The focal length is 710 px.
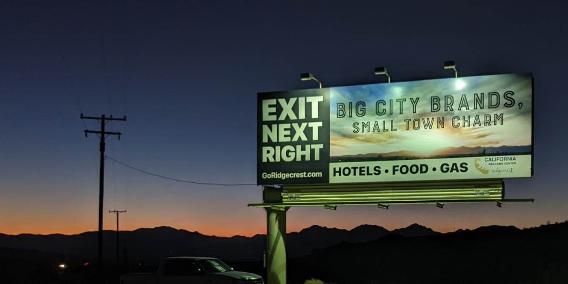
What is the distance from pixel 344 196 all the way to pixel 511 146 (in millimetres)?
6613

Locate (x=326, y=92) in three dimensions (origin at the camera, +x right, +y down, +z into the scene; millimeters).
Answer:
(1641, -1910, 27527)

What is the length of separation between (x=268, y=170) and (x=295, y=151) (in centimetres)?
137

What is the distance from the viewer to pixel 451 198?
25.3 metres

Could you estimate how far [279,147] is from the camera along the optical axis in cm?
2812

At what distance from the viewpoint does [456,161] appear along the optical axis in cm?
2519

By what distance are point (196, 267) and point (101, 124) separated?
2657 centimetres

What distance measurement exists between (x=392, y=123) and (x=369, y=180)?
2336 millimetres

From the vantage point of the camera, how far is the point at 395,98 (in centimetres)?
2650

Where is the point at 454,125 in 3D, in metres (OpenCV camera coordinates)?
(6.16, -0.60, 25.39)

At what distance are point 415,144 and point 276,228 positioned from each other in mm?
7090

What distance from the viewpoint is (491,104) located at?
2496cm

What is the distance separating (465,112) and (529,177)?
3227 millimetres

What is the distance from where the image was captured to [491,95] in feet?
81.9

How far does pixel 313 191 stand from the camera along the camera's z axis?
27.9m

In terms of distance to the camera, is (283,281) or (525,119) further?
(283,281)

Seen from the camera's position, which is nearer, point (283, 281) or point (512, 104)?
point (512, 104)

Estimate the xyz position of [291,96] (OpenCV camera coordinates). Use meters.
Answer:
(0.30, -1.81, 28.13)

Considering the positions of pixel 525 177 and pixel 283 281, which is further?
pixel 283 281

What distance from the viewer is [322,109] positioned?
90.4ft

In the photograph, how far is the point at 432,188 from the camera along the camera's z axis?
25.8 m
